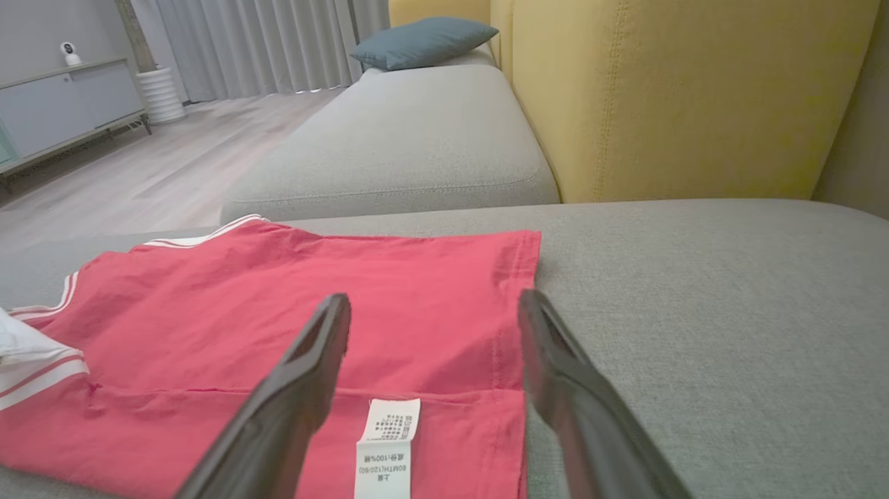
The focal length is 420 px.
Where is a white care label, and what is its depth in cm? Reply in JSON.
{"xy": [384, 446], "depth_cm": 19.7}
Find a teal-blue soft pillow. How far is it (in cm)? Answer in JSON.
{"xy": [425, 42], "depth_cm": 156.0}
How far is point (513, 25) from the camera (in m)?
1.393
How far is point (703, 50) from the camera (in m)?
0.439
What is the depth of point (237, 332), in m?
0.293
